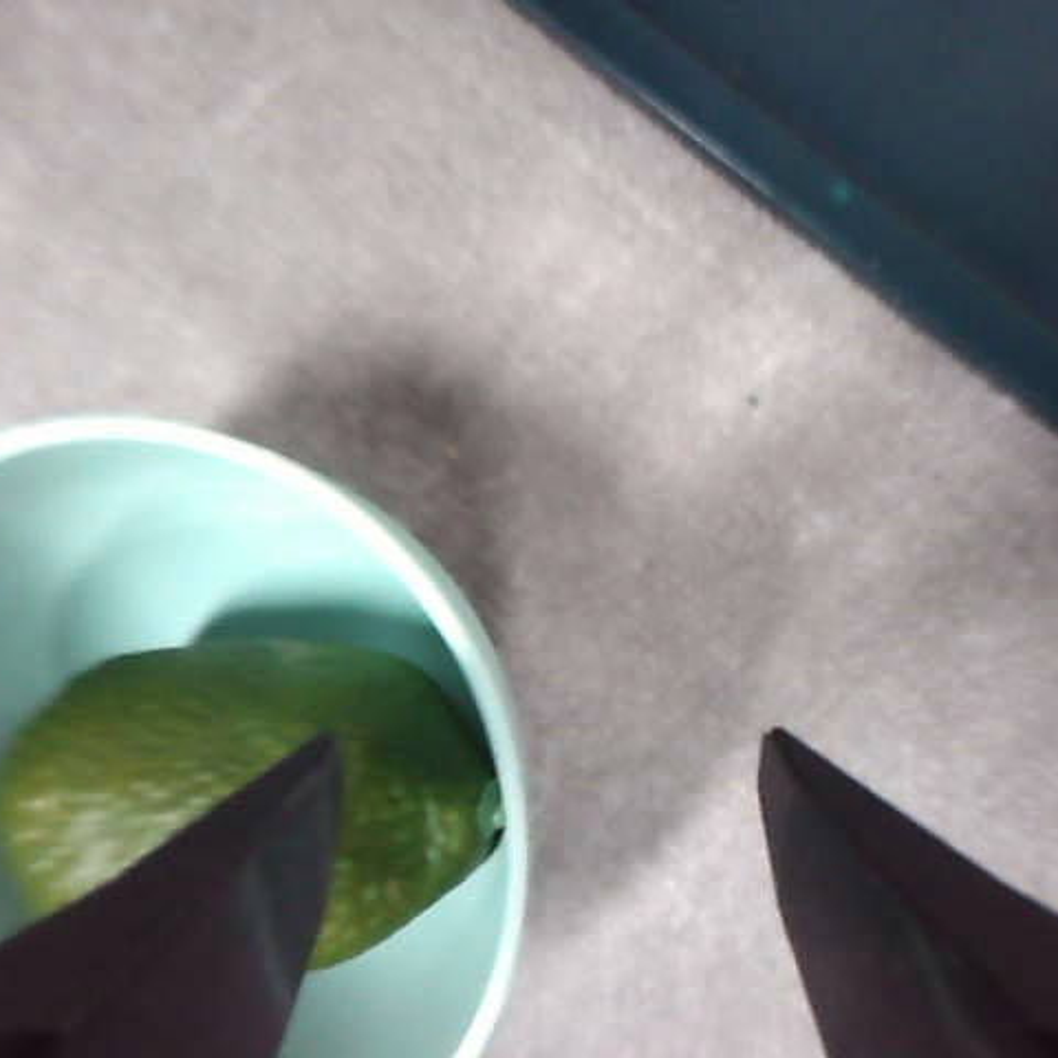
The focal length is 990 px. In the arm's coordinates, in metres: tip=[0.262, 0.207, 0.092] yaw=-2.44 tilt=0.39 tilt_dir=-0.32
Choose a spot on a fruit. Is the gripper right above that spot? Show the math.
Fruit: pixel (159, 732)
Spot straight below the gripper: (623, 669)
Offset right in the picture ≈ -0.068 m
Offset up in the picture ≈ -0.006 m
Picture right, in the arm's axes = (cos(yaw), sin(yaw)) = (cos(-2.44), sin(-2.44)) = (-0.764, -0.645)
Picture up, in the arm's axes = (-sin(yaw), cos(yaw)) = (0.645, -0.764)
Move = offset right × picture right + offset up × picture up = -0.068 × (-0.764, -0.645) + (-0.006) × (0.645, -0.764) = (0.048, 0.048) m
New position = tip + move = (0.262, 0.207) + (0.048, 0.048) = (0.310, 0.255) m
Length of the move = √(0.048² + 0.048²) = 0.068 m
Lined up (within 0.02 m)? 0.068 ≥ 0.02, so no
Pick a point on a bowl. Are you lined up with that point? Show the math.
Bowl: pixel (60, 545)
Spot straight below the gripper: (623, 669)
Offset right in the picture ≈ -0.098 m
Offset up in the picture ≈ 0.023 m
Picture right, in the arm's axes = (cos(yaw), sin(yaw)) = (cos(-2.44), sin(-2.44)) = (-0.764, -0.645)
Picture up, in the arm's axes = (-sin(yaw), cos(yaw)) = (0.645, -0.764)
Move = offset right × picture right + offset up × picture up = -0.098 × (-0.764, -0.645) + 0.023 × (0.645, -0.764) = (0.090, 0.046) m
New position = tip + move = (0.262, 0.207) + (0.090, 0.046) = (0.352, 0.253) m
Length of the move = √(0.090² + 0.046²) = 0.101 m
Lined up (within 0.02 m)? 0.101 ≥ 0.02, so no
